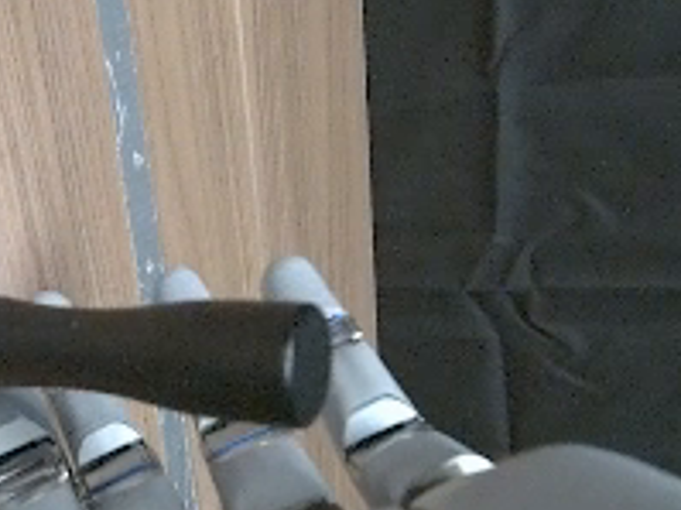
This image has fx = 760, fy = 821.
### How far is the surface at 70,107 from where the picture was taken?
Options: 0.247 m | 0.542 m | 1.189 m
0.247 m

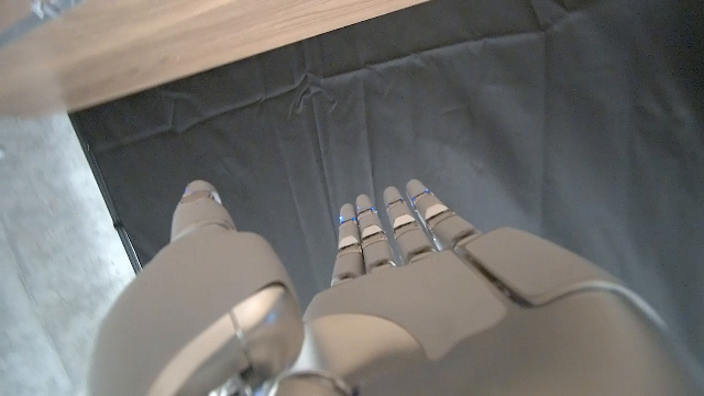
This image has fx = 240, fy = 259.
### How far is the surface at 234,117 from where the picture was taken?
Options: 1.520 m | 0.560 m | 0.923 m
0.560 m

